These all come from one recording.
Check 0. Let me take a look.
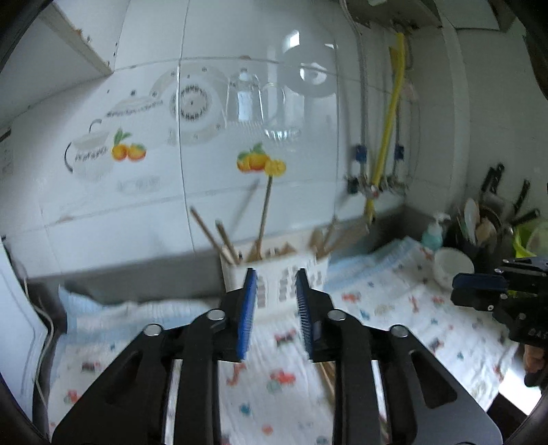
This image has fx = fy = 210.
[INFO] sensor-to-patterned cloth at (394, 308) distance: 14 in.
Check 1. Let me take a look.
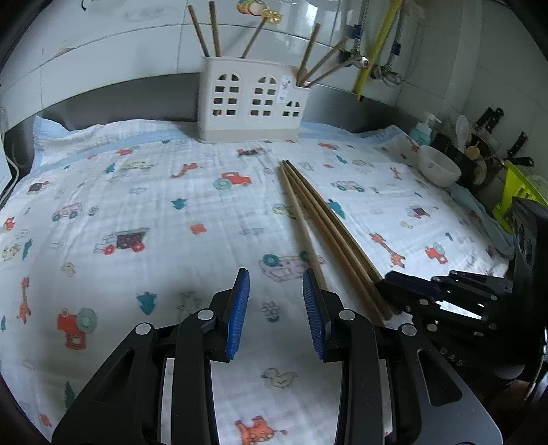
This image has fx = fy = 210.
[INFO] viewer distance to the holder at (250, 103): 12 in.
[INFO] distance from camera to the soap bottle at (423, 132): 17 in.
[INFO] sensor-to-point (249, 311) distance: 5 in.
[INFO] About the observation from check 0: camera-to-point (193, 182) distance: 14 in.
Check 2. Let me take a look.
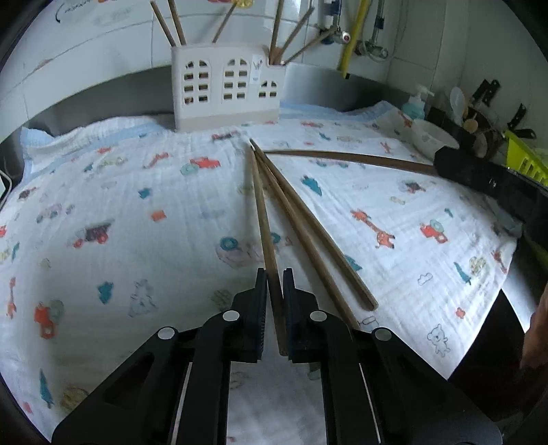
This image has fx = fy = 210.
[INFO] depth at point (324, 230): 7 in.
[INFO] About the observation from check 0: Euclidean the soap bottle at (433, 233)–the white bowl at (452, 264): 4 in.
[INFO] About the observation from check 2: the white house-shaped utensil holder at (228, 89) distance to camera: 11 in.
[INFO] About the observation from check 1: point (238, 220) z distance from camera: 8 in.
